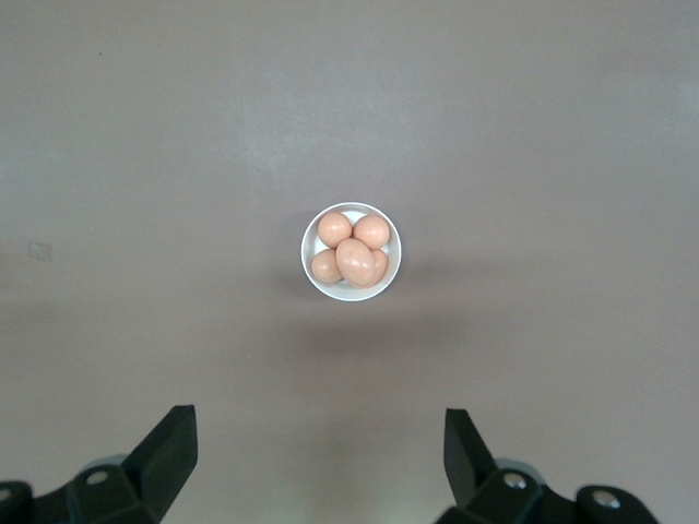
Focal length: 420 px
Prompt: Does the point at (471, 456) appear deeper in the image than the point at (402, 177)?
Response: No

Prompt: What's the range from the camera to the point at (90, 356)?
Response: 573 millimetres

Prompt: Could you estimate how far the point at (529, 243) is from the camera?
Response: 552 millimetres

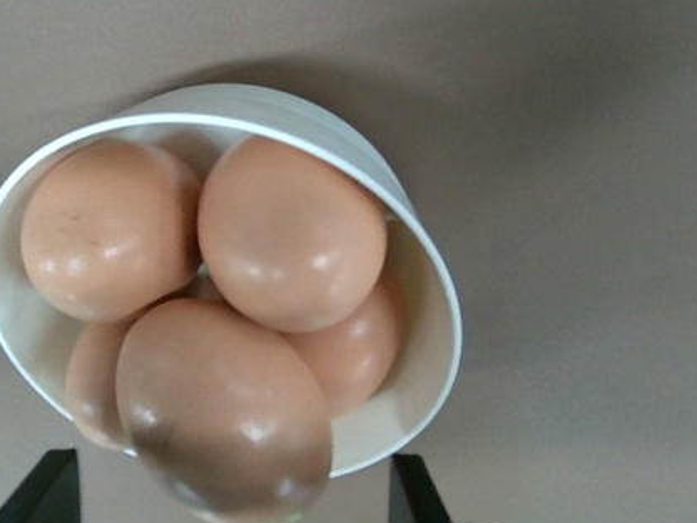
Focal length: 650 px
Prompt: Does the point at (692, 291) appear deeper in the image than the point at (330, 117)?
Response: Yes

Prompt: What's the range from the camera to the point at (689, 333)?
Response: 207 millimetres

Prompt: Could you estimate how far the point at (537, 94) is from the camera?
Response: 163 millimetres

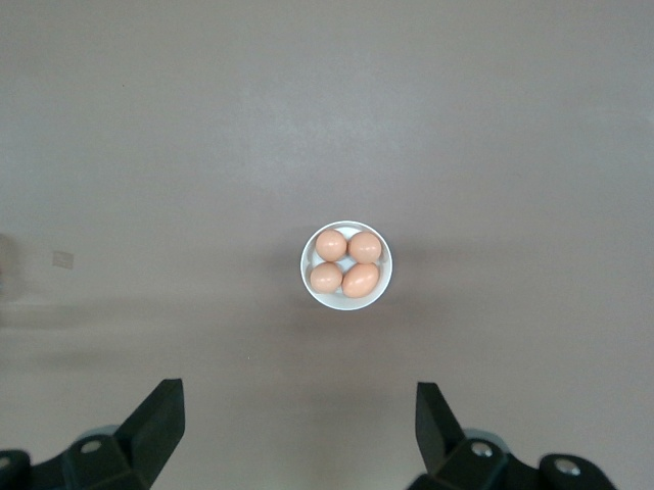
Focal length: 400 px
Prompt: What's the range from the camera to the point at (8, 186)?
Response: 553 millimetres

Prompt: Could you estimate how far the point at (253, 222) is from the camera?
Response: 557 millimetres

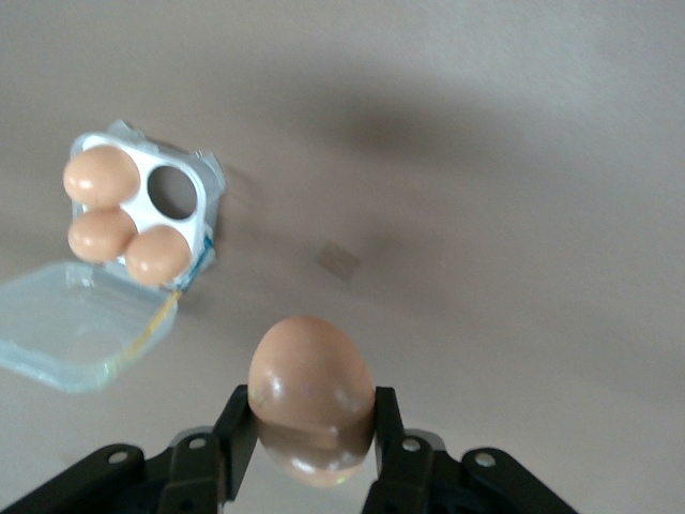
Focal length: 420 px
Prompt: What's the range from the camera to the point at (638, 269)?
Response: 271 millimetres

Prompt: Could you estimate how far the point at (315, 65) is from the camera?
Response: 265 millimetres

